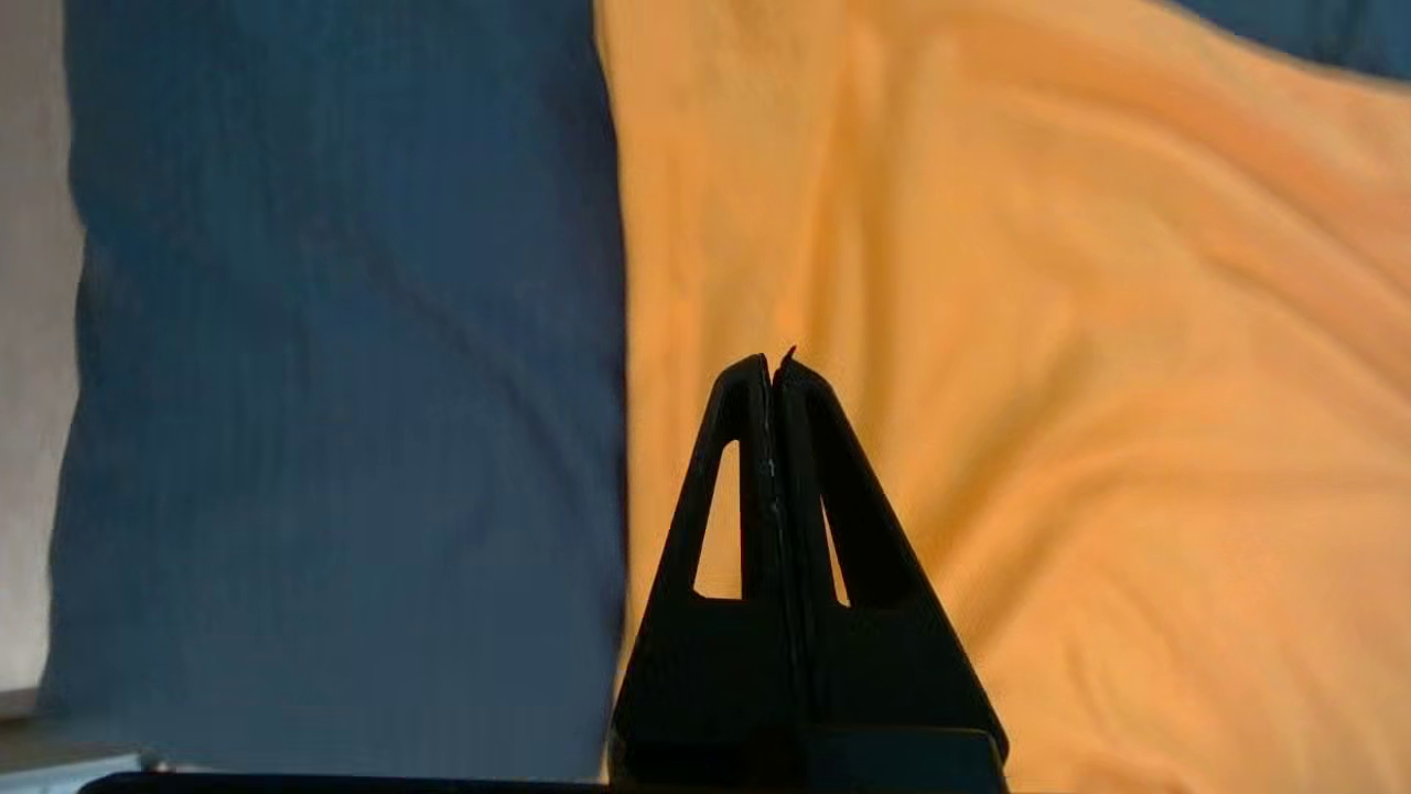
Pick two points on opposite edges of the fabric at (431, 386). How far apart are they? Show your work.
Actual size ≈ 14.3 cm
Endpoints: (81, 379), (622, 390)
Size in pixels = √((622 − 81)² + (390 − 379)²) = 541 px
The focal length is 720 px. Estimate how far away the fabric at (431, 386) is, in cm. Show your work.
Depth = focal length × actual size / size in pixels = 720 × 14.3 / 541 = 19.0 cm
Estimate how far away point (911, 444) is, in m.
0.23
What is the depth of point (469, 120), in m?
0.19
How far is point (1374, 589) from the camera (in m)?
0.29
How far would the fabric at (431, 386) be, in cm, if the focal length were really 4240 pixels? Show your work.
Depth = focal length × actual size / size in pixels = 4240 × 14.3 / 541 = 112.1 cm
